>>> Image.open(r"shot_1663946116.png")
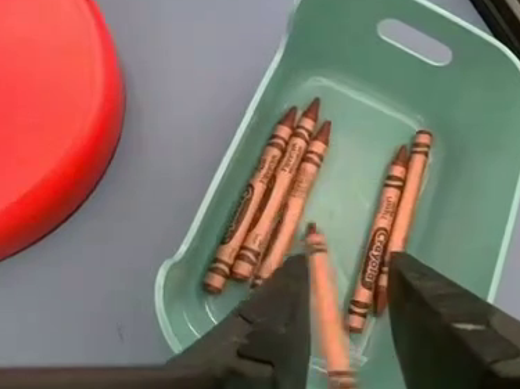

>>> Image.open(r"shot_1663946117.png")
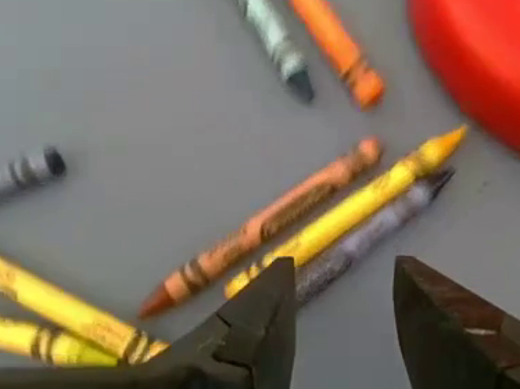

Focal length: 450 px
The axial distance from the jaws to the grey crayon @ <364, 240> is 0.032 m.
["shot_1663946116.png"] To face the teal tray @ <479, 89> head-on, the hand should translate 0.064 m to the right and 0.034 m up.
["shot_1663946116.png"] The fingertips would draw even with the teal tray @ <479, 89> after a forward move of 0.104 m.
